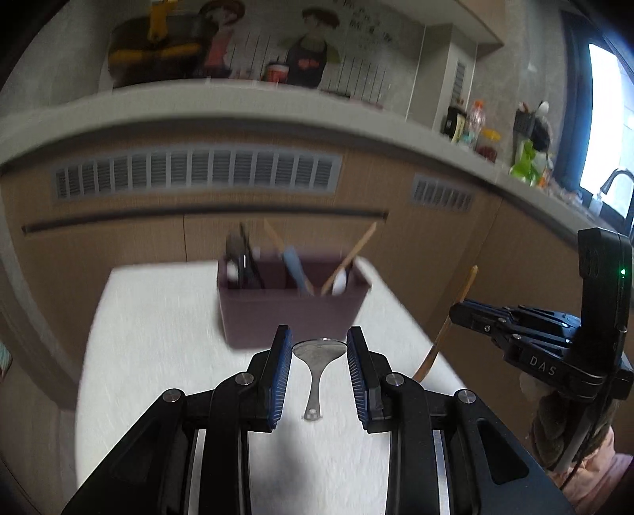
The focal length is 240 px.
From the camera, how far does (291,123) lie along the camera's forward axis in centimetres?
36.2

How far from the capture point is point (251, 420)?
0.066m

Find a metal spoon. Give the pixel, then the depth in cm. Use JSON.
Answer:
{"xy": [317, 358], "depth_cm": 12.9}

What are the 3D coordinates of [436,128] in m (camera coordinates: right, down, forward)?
(0.518, -0.608, 0.848)

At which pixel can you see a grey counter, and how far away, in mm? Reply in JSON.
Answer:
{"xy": [238, 106], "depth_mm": 296}

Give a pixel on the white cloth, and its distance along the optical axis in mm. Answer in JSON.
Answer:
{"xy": [158, 336], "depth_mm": 283}

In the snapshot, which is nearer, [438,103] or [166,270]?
[166,270]

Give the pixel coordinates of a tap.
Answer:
(608, 182)

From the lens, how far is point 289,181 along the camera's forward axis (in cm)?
42.4

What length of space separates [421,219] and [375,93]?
2.290 ft

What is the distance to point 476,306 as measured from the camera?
178 mm

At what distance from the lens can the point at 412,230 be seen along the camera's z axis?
23.88 inches

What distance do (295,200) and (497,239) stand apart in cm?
65.4

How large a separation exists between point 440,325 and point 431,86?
1051mm

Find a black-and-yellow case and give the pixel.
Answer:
(158, 52)

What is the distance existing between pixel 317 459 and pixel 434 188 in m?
0.615

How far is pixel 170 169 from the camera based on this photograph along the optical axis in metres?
0.330

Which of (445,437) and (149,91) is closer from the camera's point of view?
(445,437)

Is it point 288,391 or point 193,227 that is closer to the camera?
point 288,391

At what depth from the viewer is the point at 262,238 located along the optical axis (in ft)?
1.551

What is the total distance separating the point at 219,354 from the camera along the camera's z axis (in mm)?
291

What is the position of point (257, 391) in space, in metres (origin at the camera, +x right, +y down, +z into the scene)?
(-0.021, 0.044, 0.077)
